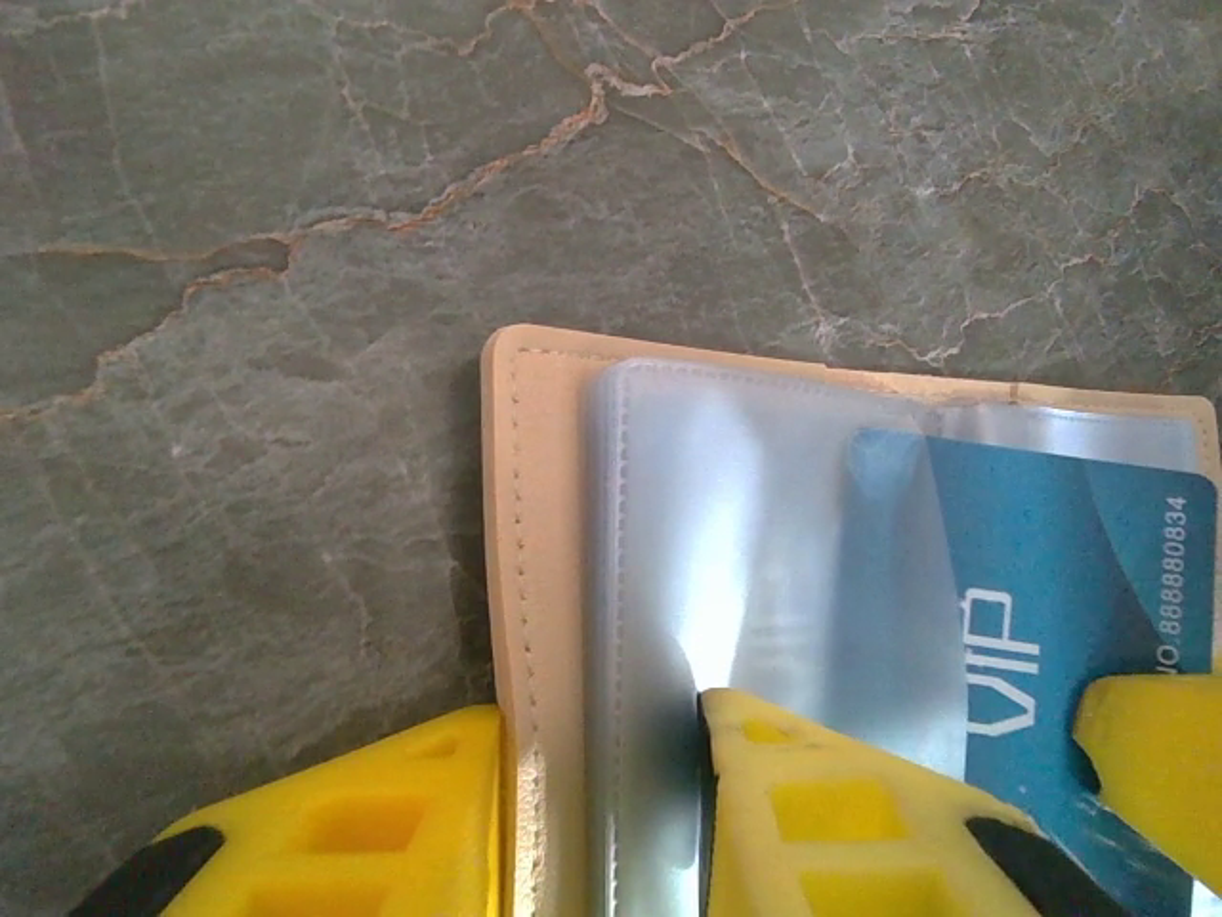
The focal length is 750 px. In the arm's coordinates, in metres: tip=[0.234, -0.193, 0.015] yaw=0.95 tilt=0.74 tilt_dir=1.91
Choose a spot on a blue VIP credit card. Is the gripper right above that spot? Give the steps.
Blue VIP credit card: at (1079, 558)
Going straight down, the gripper lands at: (610, 738)
Offset right in the image ≈ 0.068 m
Offset up in the image ≈ 0.022 m
Image right, in the arm's axes = (cos(yaw), sin(yaw)) = (cos(0.95), sin(0.95)) = (0.582, 0.813)
Image up, in the arm's axes = (-sin(yaw), cos(yaw)) = (-0.813, 0.582)
Move = offset right · image right + offset up · image up = 0.068 · (0.582, 0.813) + 0.022 · (-0.813, 0.582) = (0.022, 0.068) m
Goal = tip + move = (0.234, -0.193) + (0.022, 0.068) = (0.256, -0.125) m
Distance to move = √(0.022² + 0.068²) = 0.071 m
Lined up (within 0.02 m)? 0.071 ≥ 0.02, so no
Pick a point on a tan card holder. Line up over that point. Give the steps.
Tan card holder: at (537, 367)
Going straight down, the gripper lands at: (610, 738)
Offset right in the image ≈ -0.008 m
Offset up in the image ≈ 0.049 m
Image right, in the arm's axes = (cos(yaw), sin(yaw)) = (cos(0.95), sin(0.95)) = (0.582, 0.813)
Image up, in the arm's axes = (-sin(yaw), cos(yaw)) = (-0.813, 0.582)
Move = offset right · image right + offset up · image up = -0.008 · (0.582, 0.813) + 0.049 · (-0.813, 0.582) = (-0.044, 0.022) m
Goal = tip + move = (0.234, -0.193) + (-0.044, 0.022) = (0.190, -0.171) m
Distance to move = √((-0.044)² + 0.022²) = 0.049 m
Lined up before the move (within 0.02 m)? 0.049 ≥ 0.02, so no
